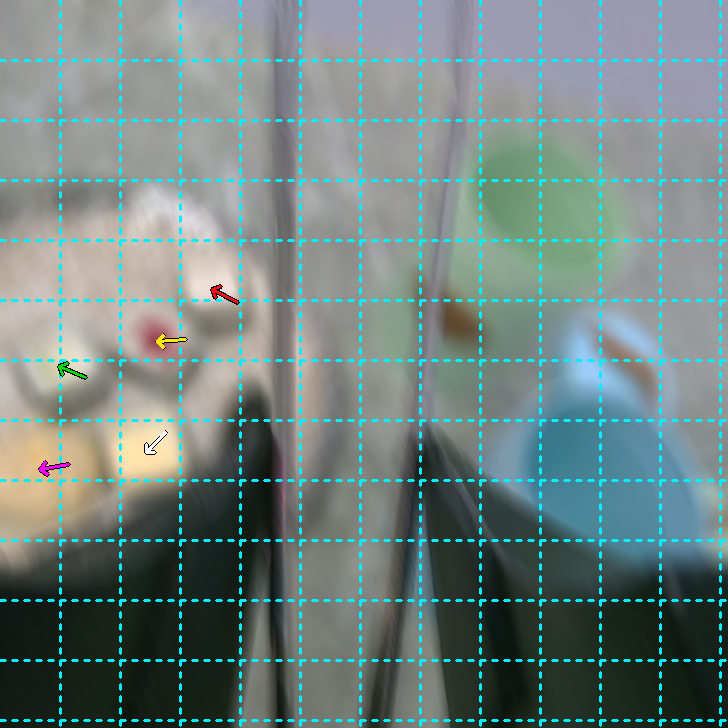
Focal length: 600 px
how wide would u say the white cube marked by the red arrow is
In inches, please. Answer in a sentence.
Side to side, the width of the white cube marked by the red arrow is about 1.4 in.
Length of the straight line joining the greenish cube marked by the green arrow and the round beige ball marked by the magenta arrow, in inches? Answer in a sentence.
The distance separating the greenish cube marked by the green arrow and the round beige ball marked by the magenta arrow is roughly 2.5 in.
